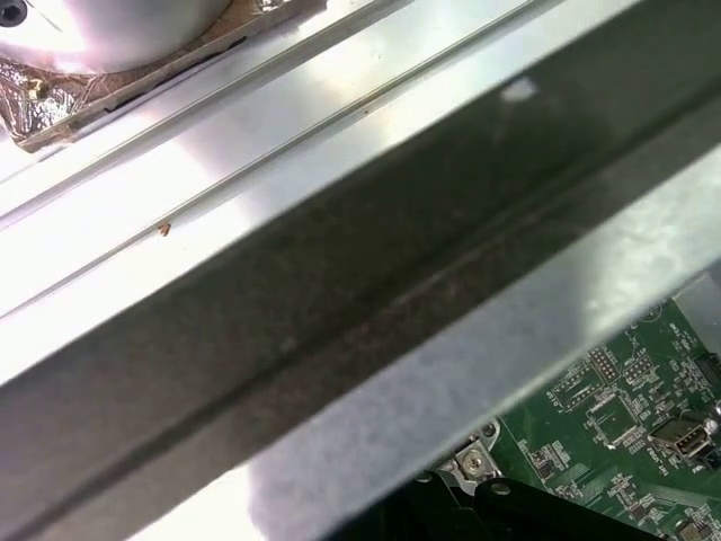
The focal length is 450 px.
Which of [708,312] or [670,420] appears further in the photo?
[708,312]

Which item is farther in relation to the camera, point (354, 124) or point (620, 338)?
point (354, 124)

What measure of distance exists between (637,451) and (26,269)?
273mm

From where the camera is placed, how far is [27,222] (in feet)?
0.66

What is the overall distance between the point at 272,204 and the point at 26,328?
4.73 inches

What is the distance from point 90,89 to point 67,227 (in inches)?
2.51

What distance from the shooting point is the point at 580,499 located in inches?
6.93

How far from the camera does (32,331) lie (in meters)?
0.19

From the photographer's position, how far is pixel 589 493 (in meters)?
0.18

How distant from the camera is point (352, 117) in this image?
21.0 cm

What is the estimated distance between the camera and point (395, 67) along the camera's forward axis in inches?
8.40

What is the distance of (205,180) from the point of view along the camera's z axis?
205 mm

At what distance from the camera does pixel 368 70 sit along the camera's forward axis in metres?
0.21

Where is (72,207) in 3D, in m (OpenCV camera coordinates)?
(-0.132, -0.031, 0.202)

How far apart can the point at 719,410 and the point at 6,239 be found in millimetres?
318

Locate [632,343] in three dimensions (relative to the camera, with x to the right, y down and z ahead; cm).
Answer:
(11.4, 2.8, 18.5)
